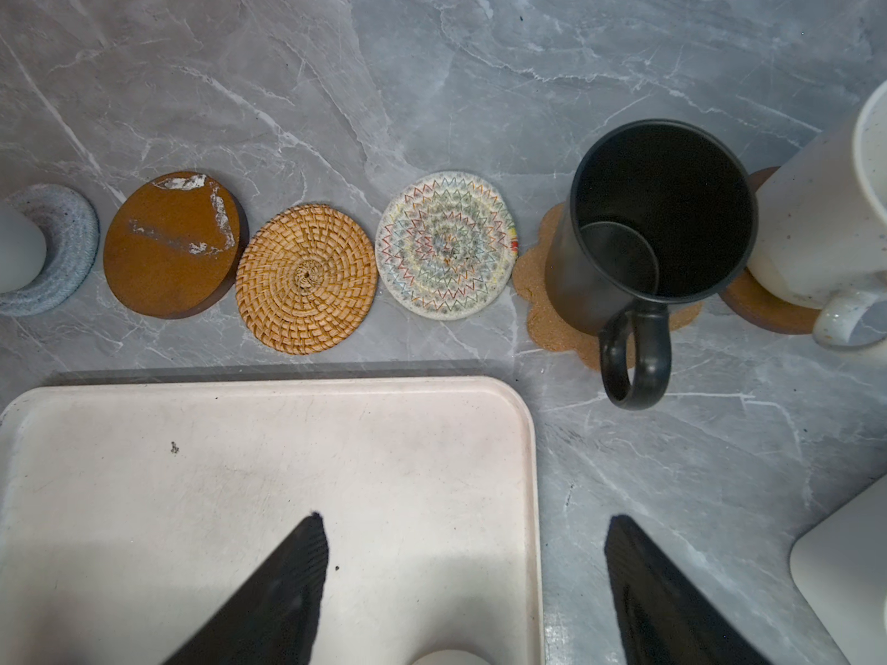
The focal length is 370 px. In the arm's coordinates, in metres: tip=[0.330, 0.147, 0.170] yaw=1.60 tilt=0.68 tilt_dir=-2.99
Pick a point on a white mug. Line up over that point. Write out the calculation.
White mug: at (849, 220)
Going straight down, the gripper lands at: (492, 454)
Offset right in the image ≈ 0.163 m
Offset up in the image ≈ 0.103 m
Image right, in the arm's axes = (cos(yaw), sin(yaw)) = (cos(1.60), sin(1.60)) = (-0.029, 1.000)
Image up, in the arm's axes = (-sin(yaw), cos(yaw)) = (-1.000, -0.029)
Move = offset right × image right + offset up × image up = 0.163 × (-0.029, 1.000) + 0.103 × (-1.000, -0.029) = (-0.108, 0.160) m
Goal = tip + move = (0.330, 0.147) + (-0.108, 0.160) = (0.222, 0.307) m
Length of the move = √((-0.108)² + 0.160²) = 0.193 m
Lined up to begin with (within 0.02 m)? 0.193 ≥ 0.02, so no
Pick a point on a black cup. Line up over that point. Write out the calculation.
Black cup: at (653, 241)
Going straight down, the gripper lands at: (492, 454)
Offset right in the image ≈ 0.110 m
Offset up in the image ≈ 0.129 m
Image right, in the arm's axes = (cos(yaw), sin(yaw)) = (cos(1.60), sin(1.60)) = (-0.029, 1.000)
Image up, in the arm's axes = (-sin(yaw), cos(yaw)) = (-1.000, -0.029)
Move = offset right × image right + offset up × image up = 0.110 × (-0.029, 1.000) + 0.129 × (-1.000, -0.029) = (-0.132, 0.106) m
Goal = tip + move = (0.330, 0.147) + (-0.132, 0.106) = (0.198, 0.253) m
Length of the move = √((-0.132)² + 0.106²) = 0.169 m
Lined up to begin with (within 0.02 m)? 0.169 ≥ 0.02, so no
